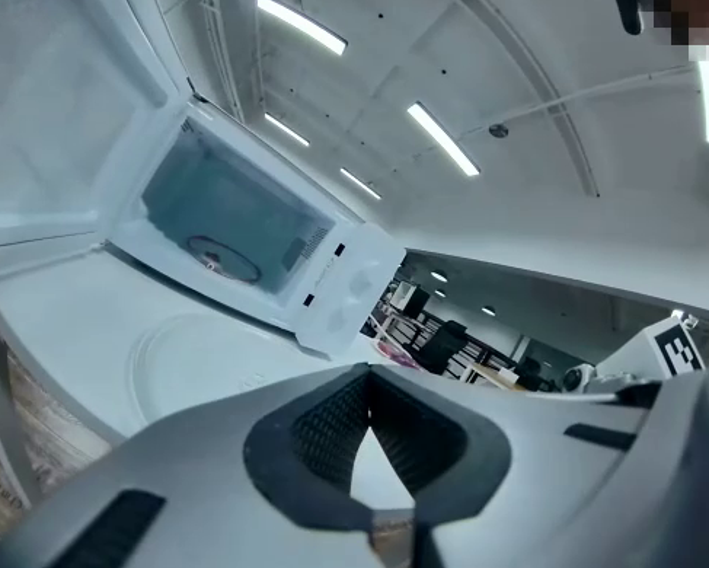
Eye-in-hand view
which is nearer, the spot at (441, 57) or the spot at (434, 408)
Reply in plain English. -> It looks like the spot at (434, 408) is nearer.
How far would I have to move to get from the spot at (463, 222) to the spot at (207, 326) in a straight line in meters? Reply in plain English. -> Estimated: 3.9 meters.
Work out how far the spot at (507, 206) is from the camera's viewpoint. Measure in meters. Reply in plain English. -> The depth is 2.7 meters.
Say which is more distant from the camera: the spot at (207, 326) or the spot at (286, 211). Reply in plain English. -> The spot at (286, 211) is more distant.
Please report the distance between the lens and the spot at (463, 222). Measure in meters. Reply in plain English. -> That's 3.4 meters.
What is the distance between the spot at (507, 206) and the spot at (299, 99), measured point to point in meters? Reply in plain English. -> Straight line: 4.5 meters.
